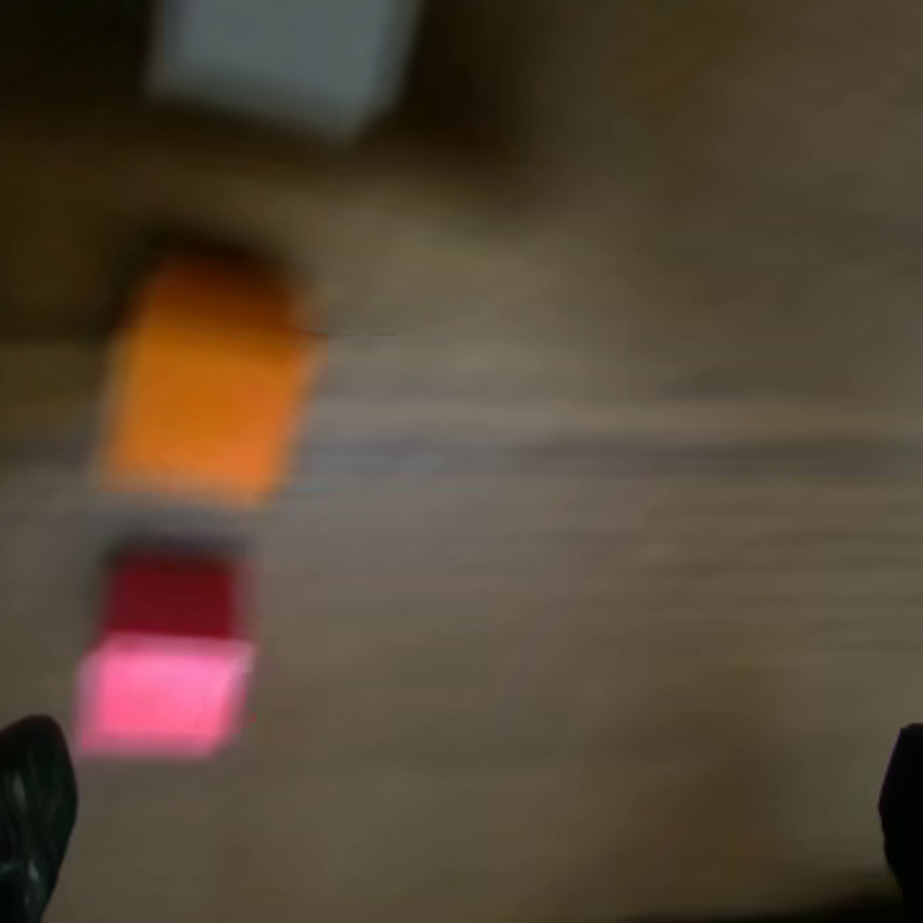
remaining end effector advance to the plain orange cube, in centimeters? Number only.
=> 4.0
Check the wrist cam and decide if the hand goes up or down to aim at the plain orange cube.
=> up
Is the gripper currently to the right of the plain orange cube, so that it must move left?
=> Yes
